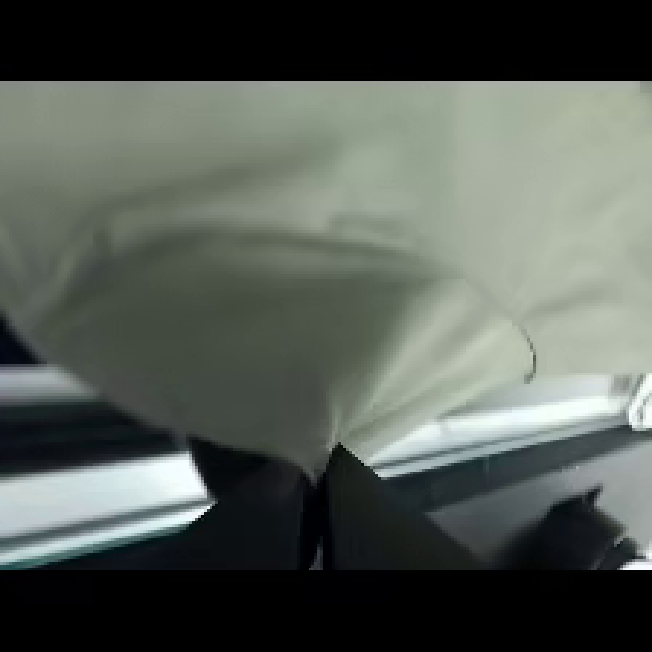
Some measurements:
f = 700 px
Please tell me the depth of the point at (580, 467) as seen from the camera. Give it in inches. 25.2 inches.
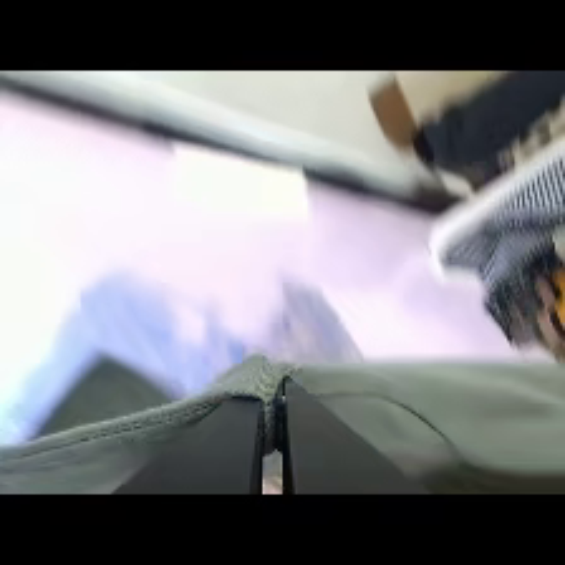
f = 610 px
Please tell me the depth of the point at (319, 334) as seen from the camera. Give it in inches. 35.6 inches.
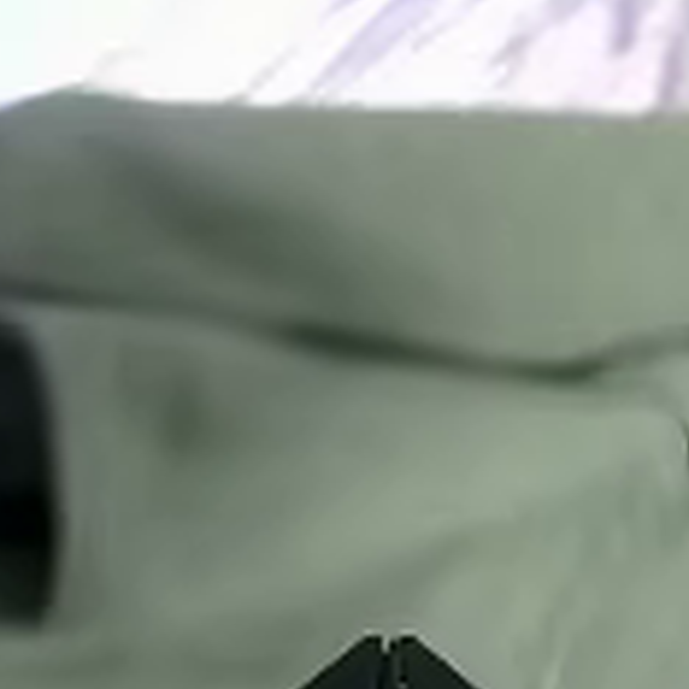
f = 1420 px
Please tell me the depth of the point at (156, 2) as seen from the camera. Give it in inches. 10.7 inches.
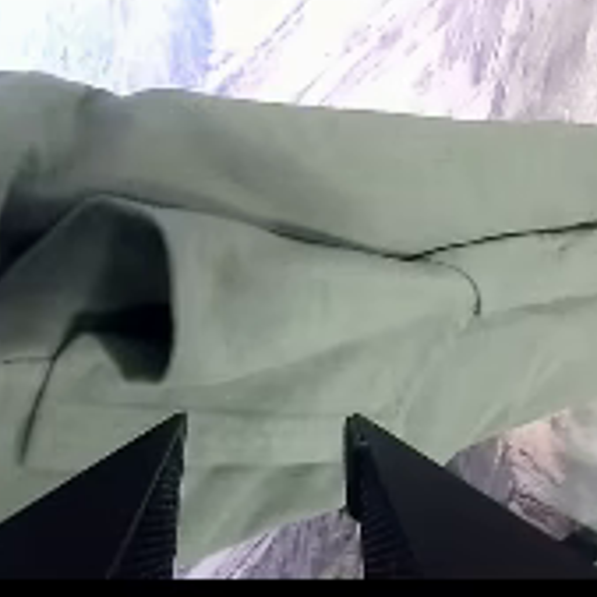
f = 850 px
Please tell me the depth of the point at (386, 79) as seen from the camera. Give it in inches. 13.8 inches.
